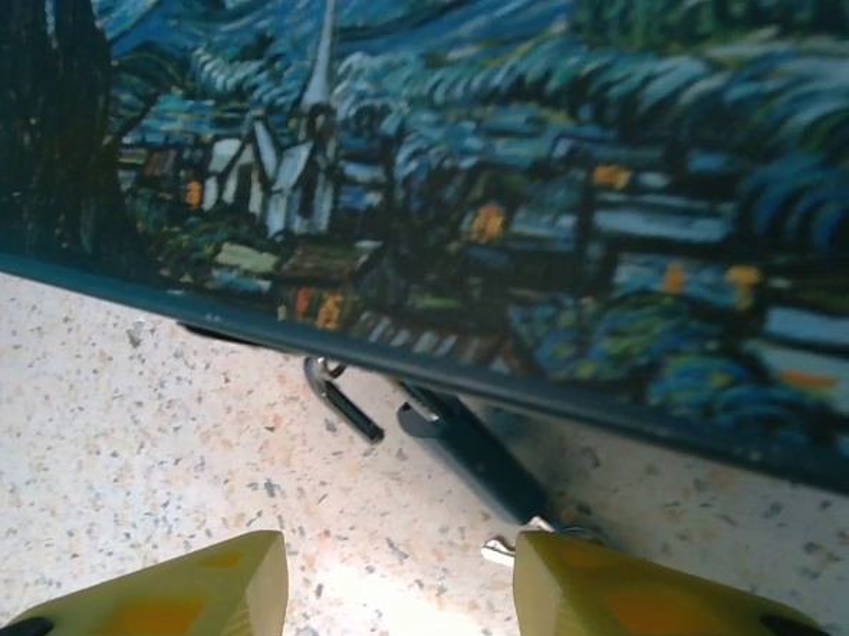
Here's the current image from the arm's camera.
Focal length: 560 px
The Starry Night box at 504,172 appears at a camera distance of 4.6 cm.
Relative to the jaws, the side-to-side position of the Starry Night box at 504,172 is 0.8 cm right.
